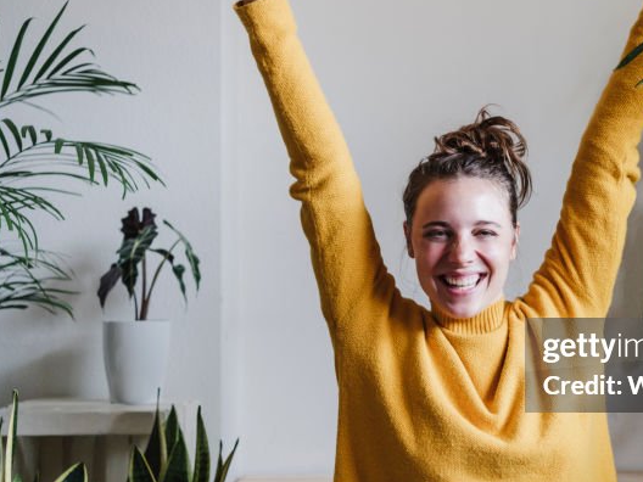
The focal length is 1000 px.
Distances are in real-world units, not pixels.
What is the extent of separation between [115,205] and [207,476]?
89cm

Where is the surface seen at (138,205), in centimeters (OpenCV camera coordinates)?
(-51, -10, 284)

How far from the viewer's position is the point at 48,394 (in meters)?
2.85

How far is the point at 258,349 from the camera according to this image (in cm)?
300

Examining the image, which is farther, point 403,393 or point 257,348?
point 257,348

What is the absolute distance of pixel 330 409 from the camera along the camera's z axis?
2984 millimetres

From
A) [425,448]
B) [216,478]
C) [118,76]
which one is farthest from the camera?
[118,76]

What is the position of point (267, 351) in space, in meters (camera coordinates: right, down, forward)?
(-0.16, 0.33, 3.00)

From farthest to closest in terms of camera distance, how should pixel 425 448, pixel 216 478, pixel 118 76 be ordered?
1. pixel 118 76
2. pixel 216 478
3. pixel 425 448

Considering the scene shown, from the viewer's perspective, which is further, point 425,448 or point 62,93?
point 62,93

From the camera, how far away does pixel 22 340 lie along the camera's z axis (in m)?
2.86

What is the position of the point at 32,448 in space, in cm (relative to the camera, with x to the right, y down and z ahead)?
(-75, 54, 271)

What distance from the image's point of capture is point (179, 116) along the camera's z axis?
9.32 ft

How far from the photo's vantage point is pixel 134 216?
2641mm

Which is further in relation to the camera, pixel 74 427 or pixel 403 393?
pixel 74 427

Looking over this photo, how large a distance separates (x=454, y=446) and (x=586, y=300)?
0.32 meters

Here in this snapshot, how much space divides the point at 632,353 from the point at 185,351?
52.1 inches

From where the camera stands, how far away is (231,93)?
2953 mm

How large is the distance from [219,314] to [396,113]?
789 mm

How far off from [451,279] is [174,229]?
1.45 metres

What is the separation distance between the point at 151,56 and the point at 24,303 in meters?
0.76

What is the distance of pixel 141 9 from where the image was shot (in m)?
2.85

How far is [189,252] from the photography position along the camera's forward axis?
2587 mm
